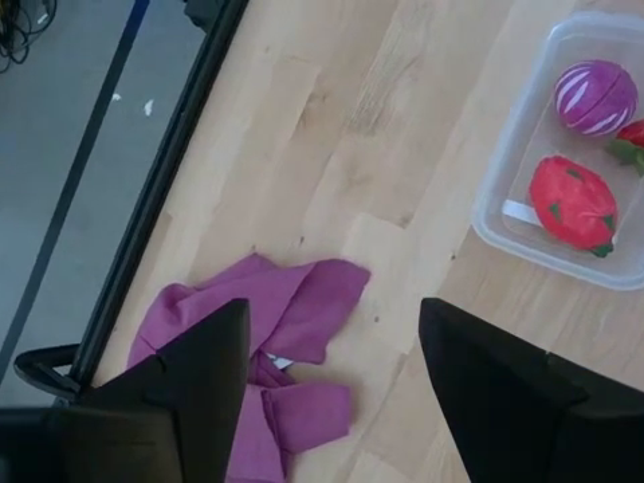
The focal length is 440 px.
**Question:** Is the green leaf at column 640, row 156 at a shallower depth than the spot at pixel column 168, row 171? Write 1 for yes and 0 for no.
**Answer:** 1

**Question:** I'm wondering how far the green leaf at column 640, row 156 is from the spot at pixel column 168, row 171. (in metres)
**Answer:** 0.417 metres

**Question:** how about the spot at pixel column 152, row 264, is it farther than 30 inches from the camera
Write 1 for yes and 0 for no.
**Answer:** 0

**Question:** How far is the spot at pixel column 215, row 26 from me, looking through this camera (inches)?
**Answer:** 17.8 inches

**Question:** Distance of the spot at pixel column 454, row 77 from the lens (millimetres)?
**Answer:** 384 millimetres

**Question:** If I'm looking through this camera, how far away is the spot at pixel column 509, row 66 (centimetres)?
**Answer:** 37.0 centimetres

